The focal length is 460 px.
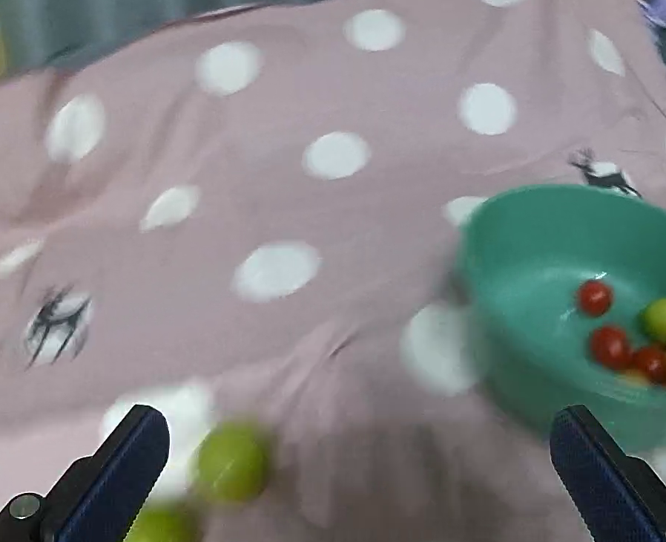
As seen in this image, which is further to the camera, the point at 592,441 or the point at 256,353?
the point at 256,353

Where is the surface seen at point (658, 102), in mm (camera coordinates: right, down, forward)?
(452, -238, 488)

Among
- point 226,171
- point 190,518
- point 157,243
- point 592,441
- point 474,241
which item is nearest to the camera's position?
point 592,441

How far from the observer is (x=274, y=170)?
0.51 m

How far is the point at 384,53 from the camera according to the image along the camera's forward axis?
0.54 m

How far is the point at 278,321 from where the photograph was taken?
33.0cm

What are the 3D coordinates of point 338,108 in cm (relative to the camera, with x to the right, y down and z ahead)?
(0.5, -19.9, 53.3)

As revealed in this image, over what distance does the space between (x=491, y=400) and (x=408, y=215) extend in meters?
0.22

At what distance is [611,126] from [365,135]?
1.038 feet

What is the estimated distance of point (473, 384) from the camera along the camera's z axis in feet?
0.86

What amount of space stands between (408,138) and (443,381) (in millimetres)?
344

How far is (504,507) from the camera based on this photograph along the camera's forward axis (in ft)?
0.64

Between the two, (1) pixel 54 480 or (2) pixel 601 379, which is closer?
(2) pixel 601 379

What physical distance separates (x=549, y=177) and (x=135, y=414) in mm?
512

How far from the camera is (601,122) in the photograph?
19.00 inches

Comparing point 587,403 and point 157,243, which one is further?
point 157,243

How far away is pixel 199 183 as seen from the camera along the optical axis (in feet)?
1.65

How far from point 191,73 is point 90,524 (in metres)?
0.54

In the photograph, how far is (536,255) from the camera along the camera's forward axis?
1.045ft

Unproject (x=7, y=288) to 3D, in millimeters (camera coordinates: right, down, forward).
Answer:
(-342, 17, 390)

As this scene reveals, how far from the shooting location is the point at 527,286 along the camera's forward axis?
316 mm

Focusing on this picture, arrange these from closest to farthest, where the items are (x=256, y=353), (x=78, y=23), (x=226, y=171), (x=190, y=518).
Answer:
(x=190, y=518) → (x=256, y=353) → (x=226, y=171) → (x=78, y=23)

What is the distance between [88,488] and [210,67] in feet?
1.75
